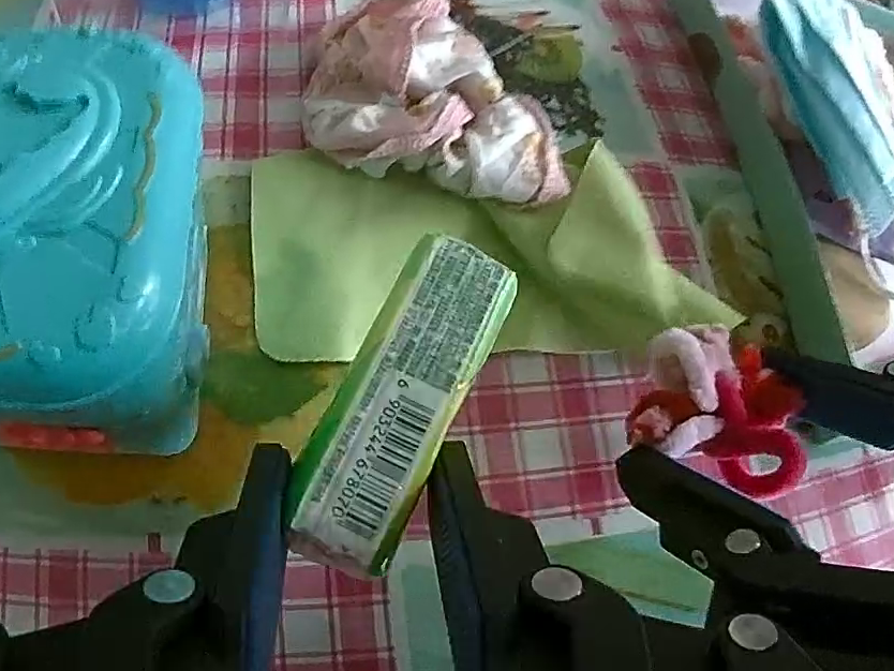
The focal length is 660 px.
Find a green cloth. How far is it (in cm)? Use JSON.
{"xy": [569, 245], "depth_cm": 19.0}
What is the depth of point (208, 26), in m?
0.24
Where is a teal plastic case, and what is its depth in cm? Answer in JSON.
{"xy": [9, 211], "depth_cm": 10.1}
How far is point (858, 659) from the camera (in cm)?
7.1
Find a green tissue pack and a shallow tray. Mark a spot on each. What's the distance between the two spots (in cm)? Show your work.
Green tissue pack: at (411, 392), depth ≈ 11.4 cm
Shallow tray: at (773, 160), depth ≈ 20.9 cm
Gap across the image ≈ 16.4 cm
Depth gap = 20.9 - 11.4 = 9.5 cm
Distance = √(gap across the image² + depth gap²) = √(16.4² + 9.5²) = 19.0 cm
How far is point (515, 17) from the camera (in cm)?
25.9
